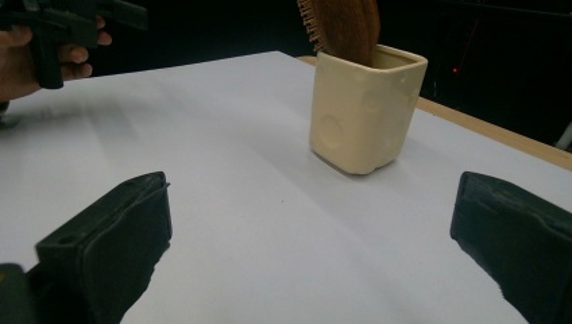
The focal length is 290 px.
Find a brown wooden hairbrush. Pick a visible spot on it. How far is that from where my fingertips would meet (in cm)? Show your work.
Where the fingertips would meet: pixel (308, 178), depth ≈ 11.2 cm
Brown wooden hairbrush: pixel (340, 20), depth ≈ 25.4 cm
Forward = object depth - fingertip depth = 25.4 - 11.2 = 14.2 cm
Right of the fingertips ≈ 3.9 cm
Down from the fingertips ≈ -12.9 cm
Total distance = √(forward² + right² + down²) = √(14.2² + 3.9² + (-12.9)²) = 19.6 cm
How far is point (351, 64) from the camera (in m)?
0.241
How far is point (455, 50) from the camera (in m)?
1.721
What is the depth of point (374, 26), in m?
0.267
